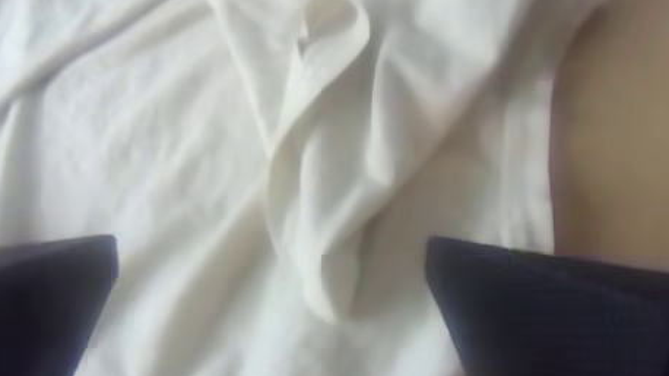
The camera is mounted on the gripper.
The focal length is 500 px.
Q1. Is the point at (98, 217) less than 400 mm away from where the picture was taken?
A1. yes

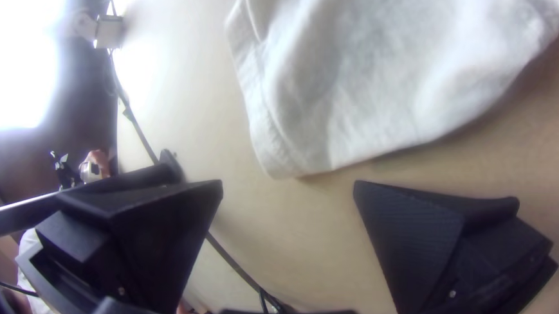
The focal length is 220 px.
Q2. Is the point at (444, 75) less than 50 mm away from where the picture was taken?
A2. no

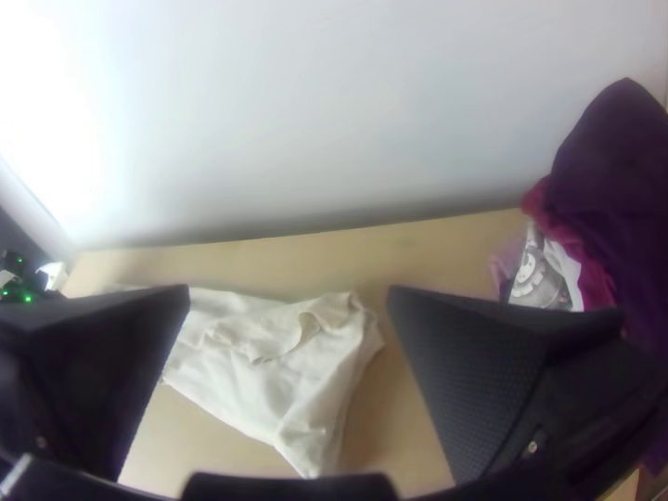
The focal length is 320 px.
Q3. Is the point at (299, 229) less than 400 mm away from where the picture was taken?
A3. no

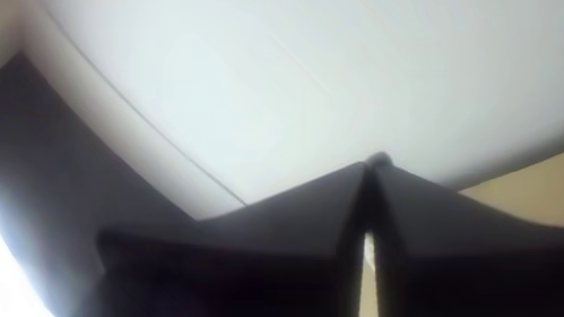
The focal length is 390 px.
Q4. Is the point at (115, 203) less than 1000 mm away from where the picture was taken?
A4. no

